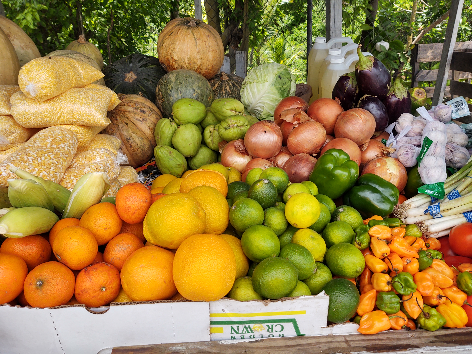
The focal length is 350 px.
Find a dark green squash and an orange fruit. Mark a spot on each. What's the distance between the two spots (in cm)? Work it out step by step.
Dark green squash: pixel (134, 75), depth ≈ 110.3 cm
Orange fruit: pixel (204, 268), depth ≈ 43.1 cm
Gap across the image ≈ 51.3 cm
Depth gap = 110.3 - 43.1 = 67.2 cm
Distance = √(gap across the image² + depth gap²) = √(51.3² + 67.2²) = 84.5 cm
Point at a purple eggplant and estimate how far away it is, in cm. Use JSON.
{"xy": [372, 76], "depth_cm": 76.7}
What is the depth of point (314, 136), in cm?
73.2
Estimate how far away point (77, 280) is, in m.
0.478
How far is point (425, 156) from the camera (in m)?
0.695
